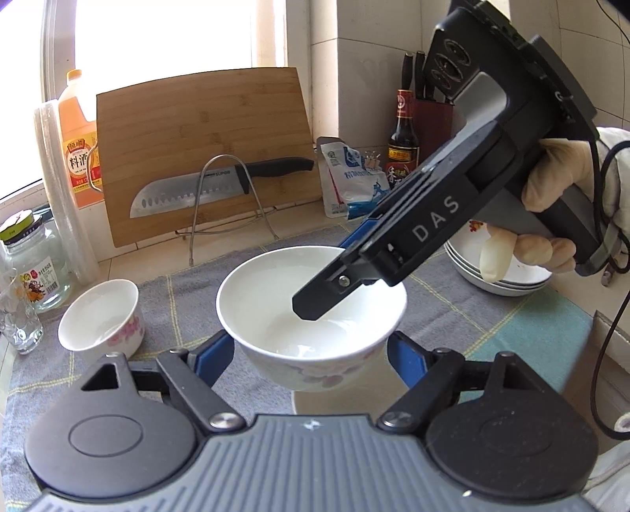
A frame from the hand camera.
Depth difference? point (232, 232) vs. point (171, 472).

About 0.459 m

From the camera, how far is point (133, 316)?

About 0.245 m

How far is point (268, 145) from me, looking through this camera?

About 0.447 m

